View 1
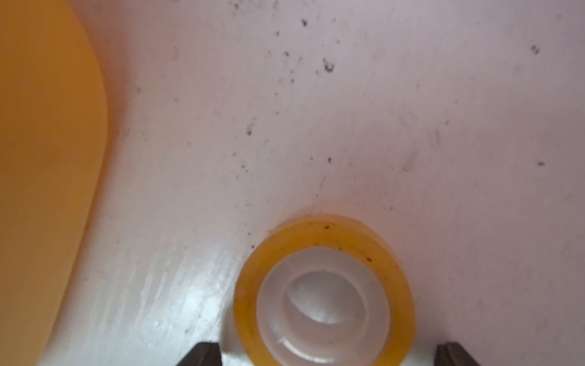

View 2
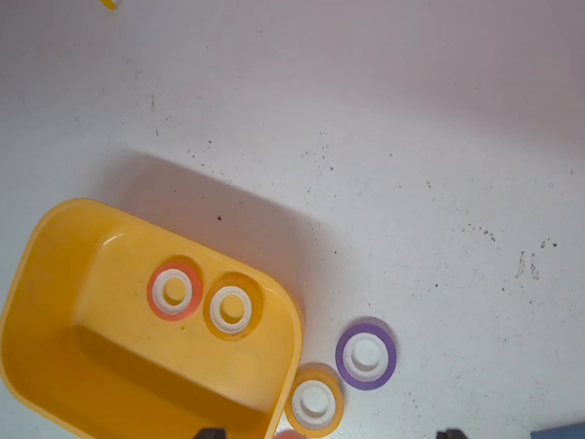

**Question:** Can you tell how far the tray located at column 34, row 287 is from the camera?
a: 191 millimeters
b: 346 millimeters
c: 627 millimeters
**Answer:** b

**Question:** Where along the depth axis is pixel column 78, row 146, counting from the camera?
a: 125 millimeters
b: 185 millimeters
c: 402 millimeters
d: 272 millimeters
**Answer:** c

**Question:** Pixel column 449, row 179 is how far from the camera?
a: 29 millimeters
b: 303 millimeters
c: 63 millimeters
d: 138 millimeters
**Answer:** b

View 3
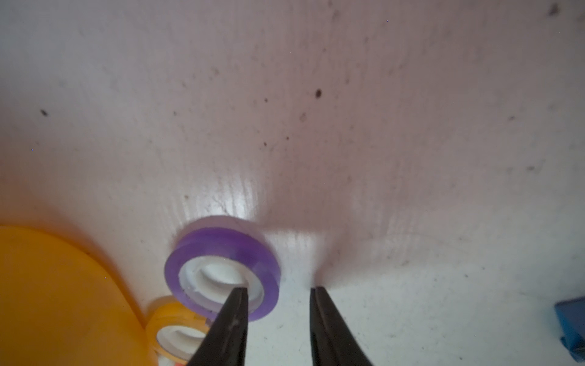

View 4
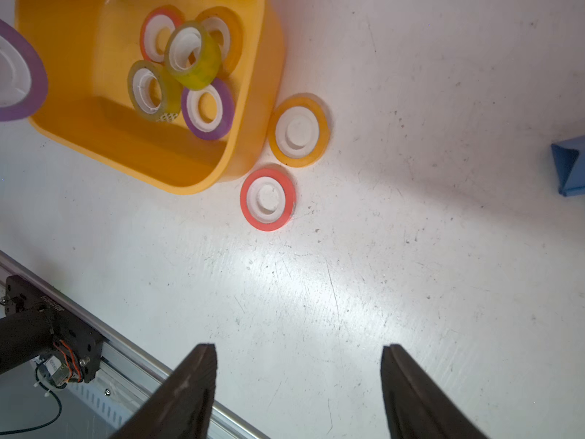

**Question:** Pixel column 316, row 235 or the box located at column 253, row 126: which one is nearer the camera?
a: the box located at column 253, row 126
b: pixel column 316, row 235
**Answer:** a

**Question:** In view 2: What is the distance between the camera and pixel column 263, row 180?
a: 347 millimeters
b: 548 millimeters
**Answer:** a

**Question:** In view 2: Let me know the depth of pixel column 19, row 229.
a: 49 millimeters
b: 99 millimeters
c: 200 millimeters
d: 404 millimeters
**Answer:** d

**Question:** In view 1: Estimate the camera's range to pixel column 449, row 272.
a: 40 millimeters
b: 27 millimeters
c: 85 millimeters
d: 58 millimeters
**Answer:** c

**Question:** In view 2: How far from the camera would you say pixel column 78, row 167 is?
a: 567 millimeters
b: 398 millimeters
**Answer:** b

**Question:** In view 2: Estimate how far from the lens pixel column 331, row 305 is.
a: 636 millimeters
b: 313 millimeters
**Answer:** b

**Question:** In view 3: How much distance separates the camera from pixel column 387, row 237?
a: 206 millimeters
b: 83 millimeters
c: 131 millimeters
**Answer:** b

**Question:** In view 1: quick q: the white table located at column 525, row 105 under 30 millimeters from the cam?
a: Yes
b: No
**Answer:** b

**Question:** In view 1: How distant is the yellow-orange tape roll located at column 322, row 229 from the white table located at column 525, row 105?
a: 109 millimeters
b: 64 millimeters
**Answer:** b

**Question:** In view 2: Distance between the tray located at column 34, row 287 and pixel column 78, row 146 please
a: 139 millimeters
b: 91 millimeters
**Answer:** a

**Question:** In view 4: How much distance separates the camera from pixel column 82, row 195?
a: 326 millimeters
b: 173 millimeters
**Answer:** a

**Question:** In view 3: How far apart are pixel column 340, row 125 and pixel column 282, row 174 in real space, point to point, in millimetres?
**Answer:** 25 millimeters

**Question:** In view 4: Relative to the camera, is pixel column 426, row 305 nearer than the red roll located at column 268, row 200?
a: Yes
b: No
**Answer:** a

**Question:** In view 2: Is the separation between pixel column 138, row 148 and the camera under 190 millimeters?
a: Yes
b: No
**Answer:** b

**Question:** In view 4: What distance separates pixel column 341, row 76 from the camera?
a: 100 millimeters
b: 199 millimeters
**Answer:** b

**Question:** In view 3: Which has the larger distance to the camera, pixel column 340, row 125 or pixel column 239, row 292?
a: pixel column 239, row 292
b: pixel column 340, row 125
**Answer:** a

